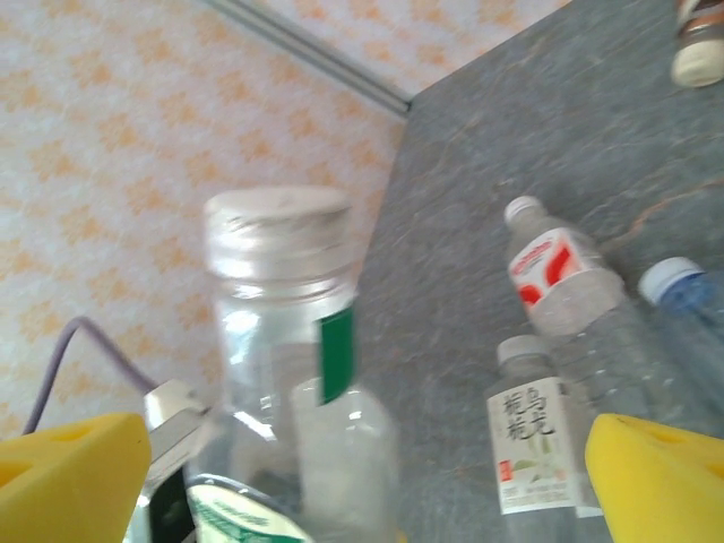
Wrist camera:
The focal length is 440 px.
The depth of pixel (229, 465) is 12.4 centimeters.
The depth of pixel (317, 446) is 12.6 centimeters.
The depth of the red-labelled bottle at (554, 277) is 30.8 centimeters.
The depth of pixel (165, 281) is 66.9 centimeters.
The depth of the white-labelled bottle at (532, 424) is 29.9 centimeters.
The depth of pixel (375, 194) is 82.5 centimeters.
